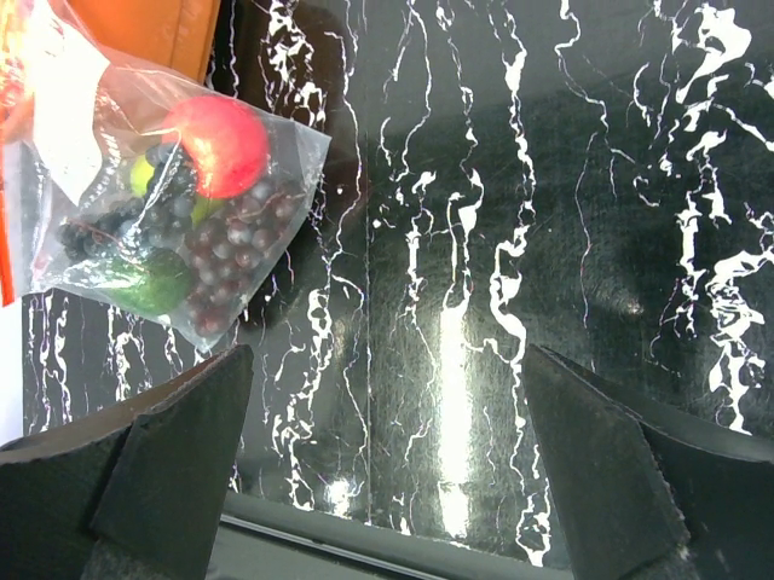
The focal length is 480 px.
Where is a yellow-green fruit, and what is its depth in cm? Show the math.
Pixel: (143, 169)
Endpoints: (134, 192), (147, 159)
Size in the image = sqrt((147 - 134)^2 + (192 - 159)^2) = 35 px
Physical size: about 2.6 cm
Depth = focal length * physical size / size in the image = 480 * 2.6 / 35 = 35.7 cm
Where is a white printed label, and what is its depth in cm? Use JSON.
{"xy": [65, 71], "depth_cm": 31.8}
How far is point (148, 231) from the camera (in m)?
0.364
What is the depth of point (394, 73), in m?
0.391
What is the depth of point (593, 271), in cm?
31.9
